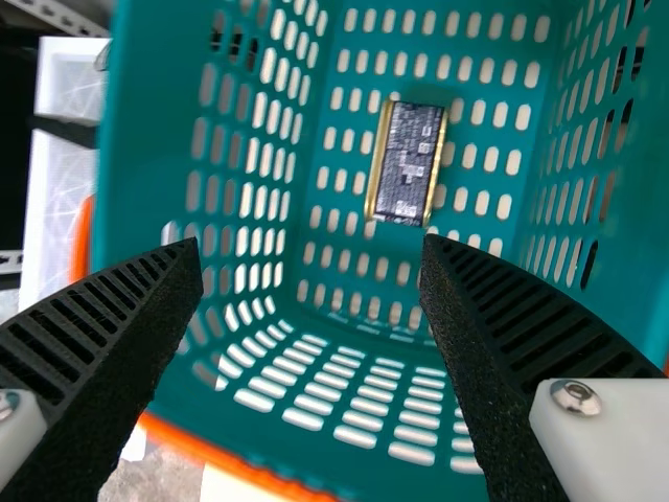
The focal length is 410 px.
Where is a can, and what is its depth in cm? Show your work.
Position in the image: (410, 163)
Edges: (395, 222), (416, 103)
Apparent size = sqrt((416 - 395)^2 + (222 - 103)^2) = 121 px
True size: about 9.2 cm
Distance = focal length * true size / apparent size = 410 * 9.2 / 121 = 31.2 cm
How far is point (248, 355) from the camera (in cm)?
30.1
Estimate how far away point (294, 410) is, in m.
0.252
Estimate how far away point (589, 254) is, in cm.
21.2
